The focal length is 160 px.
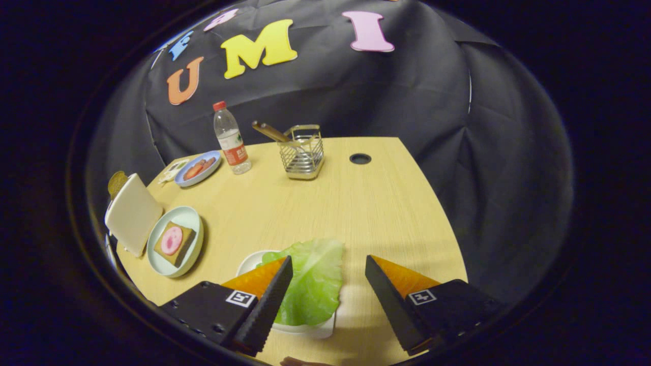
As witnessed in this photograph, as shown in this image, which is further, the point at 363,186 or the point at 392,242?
the point at 363,186

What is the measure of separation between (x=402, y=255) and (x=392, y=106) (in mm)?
614

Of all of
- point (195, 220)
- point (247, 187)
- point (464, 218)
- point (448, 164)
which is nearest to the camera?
point (195, 220)

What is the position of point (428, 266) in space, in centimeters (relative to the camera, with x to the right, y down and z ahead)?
(14.1, 13.2, 17.5)

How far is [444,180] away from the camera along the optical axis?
2.244ft

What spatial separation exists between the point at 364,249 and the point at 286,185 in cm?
23.3

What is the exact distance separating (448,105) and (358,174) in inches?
23.25

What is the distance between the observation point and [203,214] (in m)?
0.292

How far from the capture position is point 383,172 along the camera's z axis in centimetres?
37.0

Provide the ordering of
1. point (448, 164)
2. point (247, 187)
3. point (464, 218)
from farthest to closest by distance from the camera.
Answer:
point (448, 164), point (464, 218), point (247, 187)

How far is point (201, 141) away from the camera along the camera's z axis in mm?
639

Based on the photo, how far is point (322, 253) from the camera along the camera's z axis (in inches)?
8.14

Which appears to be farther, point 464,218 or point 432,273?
point 464,218

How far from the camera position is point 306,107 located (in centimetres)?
57.4

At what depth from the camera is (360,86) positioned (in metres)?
0.505

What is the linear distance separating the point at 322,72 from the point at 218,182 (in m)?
0.565

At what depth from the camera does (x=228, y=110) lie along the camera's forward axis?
22.07 inches

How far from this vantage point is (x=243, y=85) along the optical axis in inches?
19.29

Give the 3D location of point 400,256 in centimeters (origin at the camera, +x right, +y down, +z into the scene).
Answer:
(10.0, 11.6, 19.9)

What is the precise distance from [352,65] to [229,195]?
64.0 centimetres

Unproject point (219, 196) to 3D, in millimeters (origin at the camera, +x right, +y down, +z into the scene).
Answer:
(-280, 31, 346)

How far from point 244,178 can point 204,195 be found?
0.449 feet

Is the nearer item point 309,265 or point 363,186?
point 309,265
